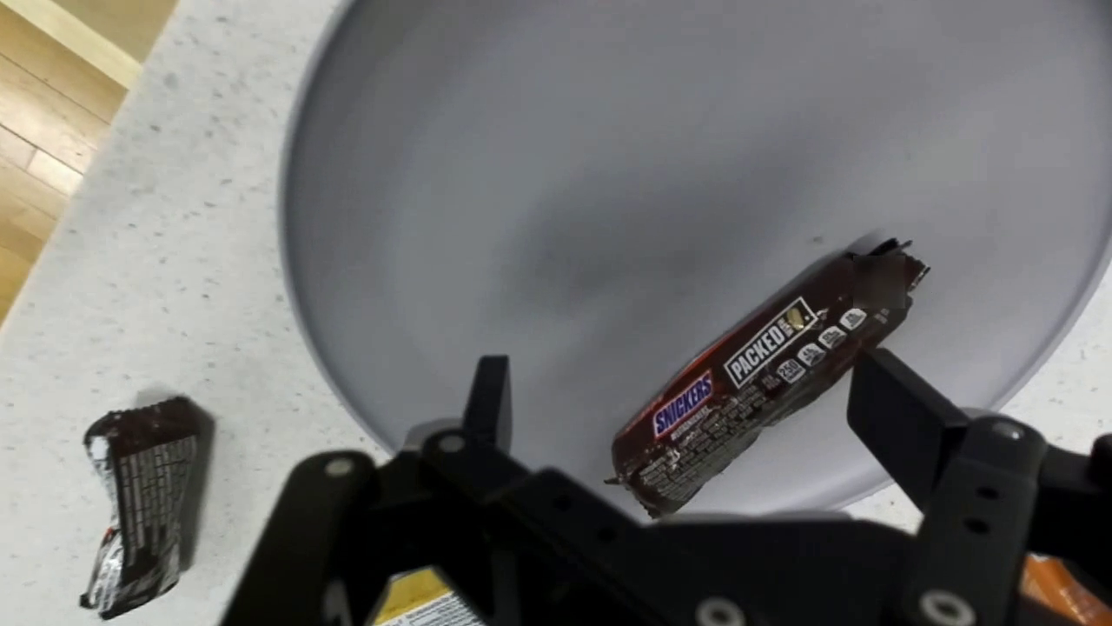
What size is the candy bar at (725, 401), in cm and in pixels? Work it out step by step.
Real span ≈ 12.9 cm
Edges: (622, 485), (909, 254)
Span in the image = √((909 − 622)² + (485 − 254)²) = 368 px
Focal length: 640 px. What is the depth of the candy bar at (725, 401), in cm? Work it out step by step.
Distance from the camera = focal length × real span ÷ span in the image = 640 × 12.9 ÷ 368 = 22.4 cm
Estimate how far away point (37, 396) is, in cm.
24.6
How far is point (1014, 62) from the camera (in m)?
0.189
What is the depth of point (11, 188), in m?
1.194
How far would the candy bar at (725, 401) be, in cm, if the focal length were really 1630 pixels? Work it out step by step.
Distance from the camera = focal length × real span ÷ span in the image = 1630 × 12.9 ÷ 368 = 57.1 cm
